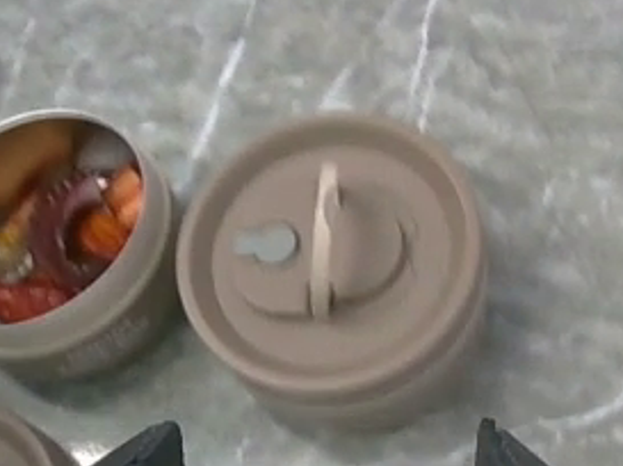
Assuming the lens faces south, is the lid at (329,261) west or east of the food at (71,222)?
West.
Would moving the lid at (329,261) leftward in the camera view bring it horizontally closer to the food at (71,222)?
Yes.
